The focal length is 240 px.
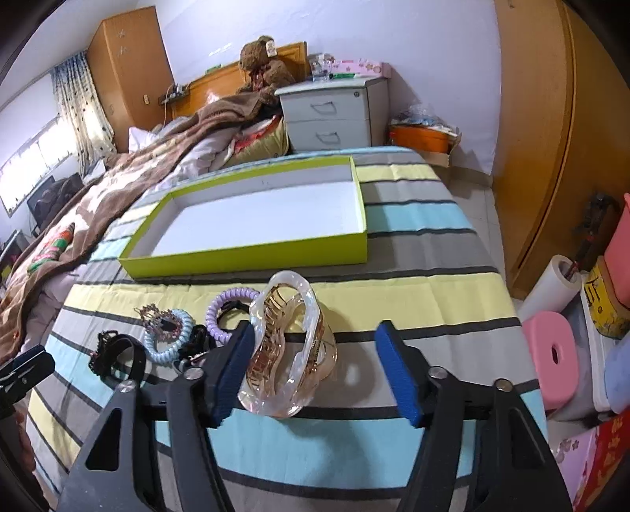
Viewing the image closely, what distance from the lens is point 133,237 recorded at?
0.808 feet

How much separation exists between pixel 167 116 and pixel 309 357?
2.447 meters

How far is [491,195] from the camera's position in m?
1.034

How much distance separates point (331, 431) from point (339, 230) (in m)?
0.174

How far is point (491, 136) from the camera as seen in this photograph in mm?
900

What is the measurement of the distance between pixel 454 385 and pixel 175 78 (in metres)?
2.600

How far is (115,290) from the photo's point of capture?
232 mm

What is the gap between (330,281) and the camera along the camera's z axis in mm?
192

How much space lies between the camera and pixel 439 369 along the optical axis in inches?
2.93

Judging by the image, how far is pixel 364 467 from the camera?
9.6cm

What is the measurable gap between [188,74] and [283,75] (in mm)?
1254

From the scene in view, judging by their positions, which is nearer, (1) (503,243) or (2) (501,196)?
(1) (503,243)

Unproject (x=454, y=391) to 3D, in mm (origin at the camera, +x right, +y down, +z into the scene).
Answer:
(47, 42, 62)

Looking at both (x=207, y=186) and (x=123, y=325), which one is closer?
(x=123, y=325)

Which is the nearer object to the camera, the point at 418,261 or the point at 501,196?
the point at 418,261

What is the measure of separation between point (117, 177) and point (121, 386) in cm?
151.8

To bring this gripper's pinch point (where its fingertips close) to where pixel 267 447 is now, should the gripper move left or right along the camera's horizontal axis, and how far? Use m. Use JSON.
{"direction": "left", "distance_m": 0.028}

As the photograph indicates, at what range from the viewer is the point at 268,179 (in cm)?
30.3

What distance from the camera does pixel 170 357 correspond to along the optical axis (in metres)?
0.156

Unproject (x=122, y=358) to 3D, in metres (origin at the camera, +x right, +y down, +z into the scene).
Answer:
(-0.181, 0.089, 0.163)

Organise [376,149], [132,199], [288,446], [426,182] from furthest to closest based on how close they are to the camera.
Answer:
1. [132,199]
2. [376,149]
3. [426,182]
4. [288,446]

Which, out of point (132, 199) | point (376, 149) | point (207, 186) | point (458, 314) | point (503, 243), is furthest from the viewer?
point (503, 243)

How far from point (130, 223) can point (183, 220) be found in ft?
0.561

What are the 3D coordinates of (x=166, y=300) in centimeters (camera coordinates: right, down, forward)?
(-14.4, 3.5, 20.6)

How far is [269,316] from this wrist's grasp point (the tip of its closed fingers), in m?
0.035

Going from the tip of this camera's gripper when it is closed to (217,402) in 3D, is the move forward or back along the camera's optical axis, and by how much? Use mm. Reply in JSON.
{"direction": "back", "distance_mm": 66}

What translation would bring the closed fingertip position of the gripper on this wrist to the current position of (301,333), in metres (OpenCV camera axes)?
(-0.010, 0.012, 0.036)
